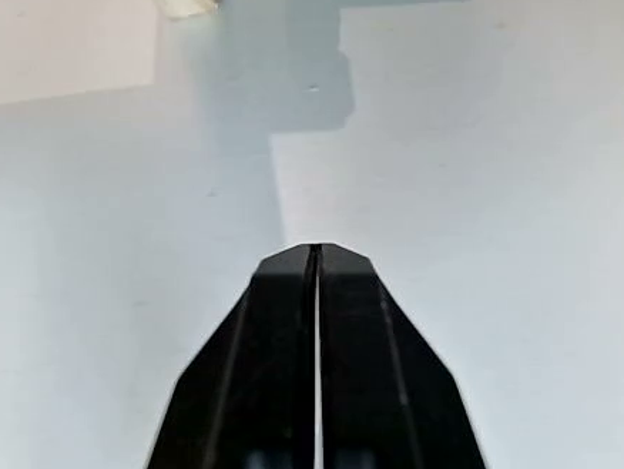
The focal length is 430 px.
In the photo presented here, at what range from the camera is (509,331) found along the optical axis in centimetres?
11.5

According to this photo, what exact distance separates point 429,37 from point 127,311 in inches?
5.09

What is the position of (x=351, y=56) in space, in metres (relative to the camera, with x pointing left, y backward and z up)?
(-0.013, -0.143, 0.060)

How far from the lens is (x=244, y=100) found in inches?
5.63

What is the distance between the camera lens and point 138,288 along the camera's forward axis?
129mm

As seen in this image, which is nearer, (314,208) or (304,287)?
(304,287)

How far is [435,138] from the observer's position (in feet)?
0.435

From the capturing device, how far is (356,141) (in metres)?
0.135

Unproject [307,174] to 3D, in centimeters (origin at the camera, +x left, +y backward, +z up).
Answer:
(0.2, -13.3, 1.9)

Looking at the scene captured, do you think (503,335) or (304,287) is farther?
(503,335)

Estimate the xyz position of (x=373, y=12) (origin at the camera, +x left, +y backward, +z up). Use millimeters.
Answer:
(-21, -147, 77)

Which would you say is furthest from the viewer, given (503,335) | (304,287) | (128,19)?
(128,19)

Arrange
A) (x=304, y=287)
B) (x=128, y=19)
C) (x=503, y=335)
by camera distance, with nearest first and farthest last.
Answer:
(x=304, y=287) → (x=503, y=335) → (x=128, y=19)

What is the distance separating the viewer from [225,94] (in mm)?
144

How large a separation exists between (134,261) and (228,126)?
5.2cm

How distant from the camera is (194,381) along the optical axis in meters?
0.064

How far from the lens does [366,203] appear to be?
0.423 feet

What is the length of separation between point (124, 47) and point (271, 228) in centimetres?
8.8

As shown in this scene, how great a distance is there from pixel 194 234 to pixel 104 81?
6.8 centimetres

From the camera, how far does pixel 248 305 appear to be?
71 mm

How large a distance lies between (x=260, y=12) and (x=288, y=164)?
0.060m
